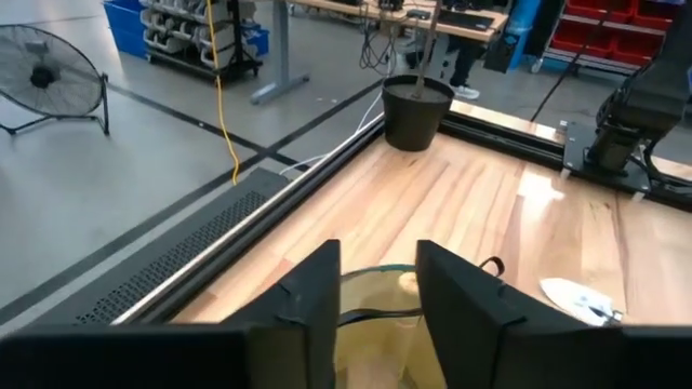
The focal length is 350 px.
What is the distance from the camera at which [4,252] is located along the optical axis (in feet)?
4.526

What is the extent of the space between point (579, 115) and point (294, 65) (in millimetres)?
2599

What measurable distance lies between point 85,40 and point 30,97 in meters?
1.819

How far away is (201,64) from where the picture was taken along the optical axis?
2.756 meters

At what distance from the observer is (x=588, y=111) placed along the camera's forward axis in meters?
3.105

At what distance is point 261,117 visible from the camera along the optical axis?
247.3 centimetres

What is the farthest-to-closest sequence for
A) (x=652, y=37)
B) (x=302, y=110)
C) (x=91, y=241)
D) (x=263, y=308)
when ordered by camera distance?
1. (x=652, y=37)
2. (x=302, y=110)
3. (x=91, y=241)
4. (x=263, y=308)

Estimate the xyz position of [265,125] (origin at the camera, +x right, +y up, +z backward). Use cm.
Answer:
(-56.7, 48.8, -237.8)

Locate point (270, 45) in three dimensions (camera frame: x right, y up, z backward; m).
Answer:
(-0.766, 1.491, -3.423)

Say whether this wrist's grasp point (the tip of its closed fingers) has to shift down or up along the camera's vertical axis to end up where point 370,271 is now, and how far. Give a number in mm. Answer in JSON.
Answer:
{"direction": "down", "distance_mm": 23}

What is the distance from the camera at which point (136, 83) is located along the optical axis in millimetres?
2710

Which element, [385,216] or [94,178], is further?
[94,178]

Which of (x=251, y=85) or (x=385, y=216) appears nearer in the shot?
(x=385, y=216)

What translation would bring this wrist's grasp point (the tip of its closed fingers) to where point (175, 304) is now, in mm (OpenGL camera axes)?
(-173, -81, -217)

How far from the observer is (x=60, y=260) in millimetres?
1363

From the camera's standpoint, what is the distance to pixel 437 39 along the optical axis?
222.6 centimetres

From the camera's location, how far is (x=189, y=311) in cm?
33.0

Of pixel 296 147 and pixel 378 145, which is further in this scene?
pixel 296 147

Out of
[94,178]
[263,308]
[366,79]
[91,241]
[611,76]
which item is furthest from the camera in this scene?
[611,76]

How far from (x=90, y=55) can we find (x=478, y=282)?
3.997 m

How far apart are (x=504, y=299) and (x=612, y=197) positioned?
2.036 ft

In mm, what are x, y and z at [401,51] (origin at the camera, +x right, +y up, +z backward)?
(502, 1393, -3319)

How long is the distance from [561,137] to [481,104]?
2542 millimetres

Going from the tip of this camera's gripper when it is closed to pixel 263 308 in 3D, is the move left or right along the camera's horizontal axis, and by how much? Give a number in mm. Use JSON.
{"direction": "left", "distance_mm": 26}

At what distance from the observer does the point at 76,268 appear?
52.81 inches

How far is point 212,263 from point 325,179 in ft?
0.673

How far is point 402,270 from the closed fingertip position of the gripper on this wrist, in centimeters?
9.7
